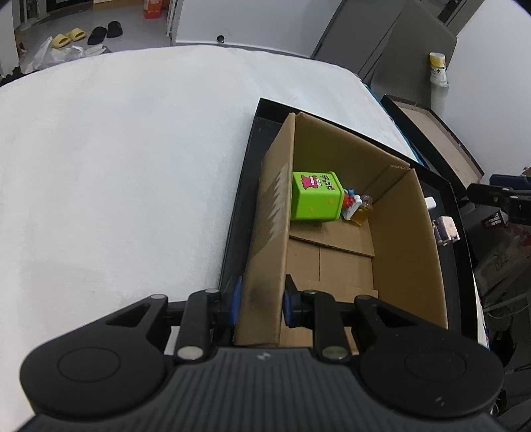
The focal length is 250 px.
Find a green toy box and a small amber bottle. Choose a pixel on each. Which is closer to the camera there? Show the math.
Green toy box: at (315, 196), depth ≈ 23.1 cm
Small amber bottle: at (362, 211), depth ≈ 27.7 cm
Depths: 23.1 < 27.7
Closer to the camera: green toy box
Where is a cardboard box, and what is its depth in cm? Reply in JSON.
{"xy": [408, 239], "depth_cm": 21.8}
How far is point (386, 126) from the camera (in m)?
0.47
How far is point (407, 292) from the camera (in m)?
0.20
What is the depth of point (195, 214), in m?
0.24
